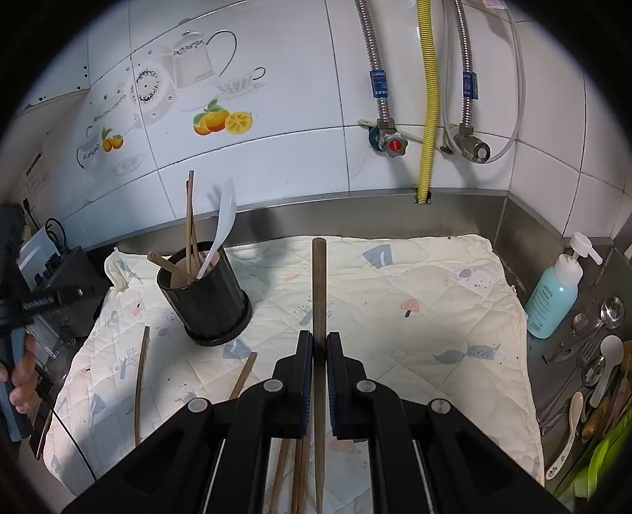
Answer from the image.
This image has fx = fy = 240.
Q1. How far would I have to move to get from the quilted mat at x=434, y=301 to the ribbed black cup at x=205, y=301 in a straight line? Don't use digits.
A1. Twelve inches

Q2. Is the gap between the camera and the quilted mat at x=434, y=301 smaller than 5.6 inches?
A2. No

Q3. From the camera, how far is the ribbed black cup at x=205, y=301? Don't use digits.
A3. Eleven inches

Q4. What is the direct line distance between the spot at pixel x=284, y=197 and the single brown chopstick at x=318, y=285? Don't use digits.
A4. Twelve inches

Q5. the spot at pixel x=405, y=328 or the single brown chopstick at x=318, y=285 nearer to camera
A5. The single brown chopstick at x=318, y=285

Q6. Distance of the spot at pixel x=496, y=424 from the lens? Don't use digits.
A6. Seven inches

Q7. Quick one: depth of the spot at pixel x=170, y=409? Don't use digits.
A7. Nine inches

Q8. Could you estimate how far the spot at pixel x=253, y=98 is from the camera? Don't use digits.
A8. Eleven inches

